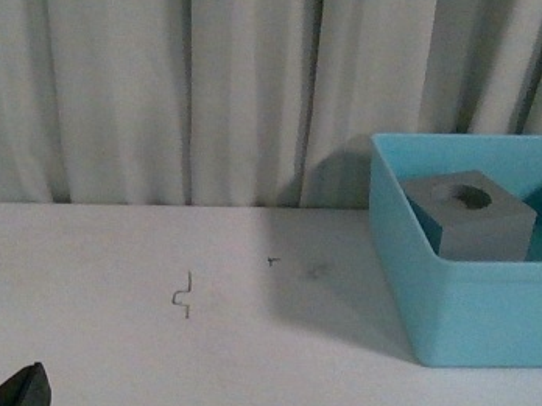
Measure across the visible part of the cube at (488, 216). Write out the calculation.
Actual size ≈ 9.5 cm
Edges: (418, 216), (534, 216)
Size in the image = 534 - 418 = 116 px
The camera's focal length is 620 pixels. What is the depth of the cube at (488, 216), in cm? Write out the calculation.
Depth = focal length × actual size / size in the image = 620 × 9.5 / 116 = 50.8 cm
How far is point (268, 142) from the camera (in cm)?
64.7
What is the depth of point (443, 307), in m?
0.45
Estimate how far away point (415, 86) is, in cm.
61.0
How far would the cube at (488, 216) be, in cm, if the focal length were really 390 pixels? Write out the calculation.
Depth = focal length × actual size / size in the image = 390 × 9.5 / 116 = 31.9 cm
